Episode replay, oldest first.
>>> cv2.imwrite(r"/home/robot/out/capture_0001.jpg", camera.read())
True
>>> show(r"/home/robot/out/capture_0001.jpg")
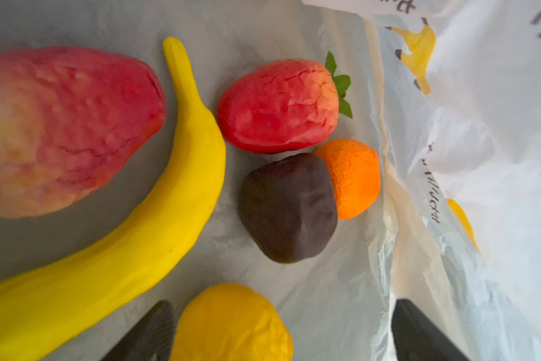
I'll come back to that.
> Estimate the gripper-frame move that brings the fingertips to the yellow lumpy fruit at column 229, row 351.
left 2.4 cm, down 3.7 cm, forward 1.4 cm
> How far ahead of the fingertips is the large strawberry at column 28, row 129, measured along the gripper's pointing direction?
1.7 cm
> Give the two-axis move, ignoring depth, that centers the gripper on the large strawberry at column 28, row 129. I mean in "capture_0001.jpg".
left 7.7 cm, up 5.9 cm
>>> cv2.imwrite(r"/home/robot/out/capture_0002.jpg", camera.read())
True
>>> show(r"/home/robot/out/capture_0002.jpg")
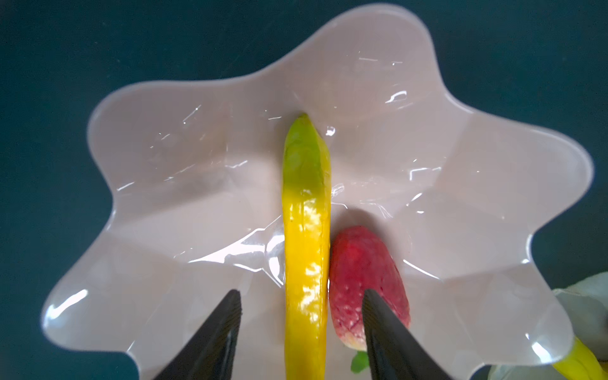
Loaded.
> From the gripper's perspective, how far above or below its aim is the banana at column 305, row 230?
up 1.5 cm
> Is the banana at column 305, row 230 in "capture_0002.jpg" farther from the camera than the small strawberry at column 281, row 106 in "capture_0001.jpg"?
no
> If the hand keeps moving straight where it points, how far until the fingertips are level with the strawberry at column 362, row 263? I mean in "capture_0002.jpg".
3.6 cm
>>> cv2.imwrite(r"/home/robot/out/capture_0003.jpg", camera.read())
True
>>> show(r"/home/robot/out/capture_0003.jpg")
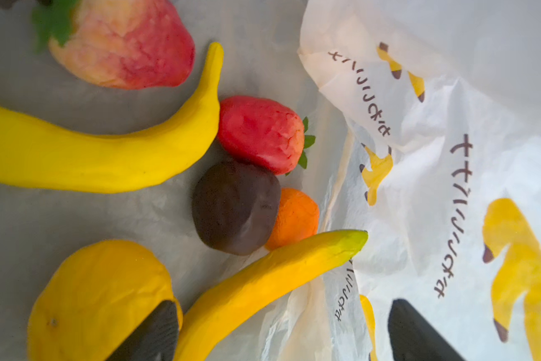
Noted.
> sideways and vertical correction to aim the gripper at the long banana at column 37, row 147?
left 9.7 cm, up 4.4 cm
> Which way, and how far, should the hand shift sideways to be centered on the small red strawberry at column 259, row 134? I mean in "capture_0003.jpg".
left 1.7 cm
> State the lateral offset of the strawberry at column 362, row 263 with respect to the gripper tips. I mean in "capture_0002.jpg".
right 3.8 cm
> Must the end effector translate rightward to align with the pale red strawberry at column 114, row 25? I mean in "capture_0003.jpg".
no
